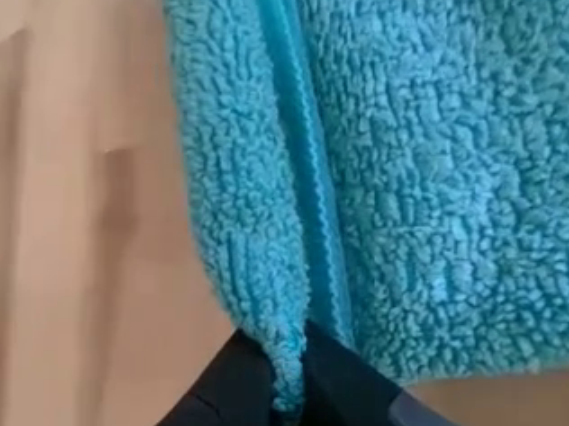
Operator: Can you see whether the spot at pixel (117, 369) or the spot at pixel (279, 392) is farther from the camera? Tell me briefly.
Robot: Looks like the spot at pixel (117, 369).
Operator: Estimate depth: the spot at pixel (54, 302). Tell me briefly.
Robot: It's 16.8 centimetres away.
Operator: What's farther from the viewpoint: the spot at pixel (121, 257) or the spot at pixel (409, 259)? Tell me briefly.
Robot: The spot at pixel (121, 257) lies farther out.
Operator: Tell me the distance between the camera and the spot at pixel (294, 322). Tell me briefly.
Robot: It's 9.8 centimetres away.
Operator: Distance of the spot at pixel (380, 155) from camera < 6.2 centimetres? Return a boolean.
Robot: false
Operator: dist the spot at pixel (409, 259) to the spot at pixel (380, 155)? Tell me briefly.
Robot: 2.0 centimetres or so.
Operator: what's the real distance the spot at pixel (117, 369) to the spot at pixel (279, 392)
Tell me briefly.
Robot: It's about 7.7 centimetres.
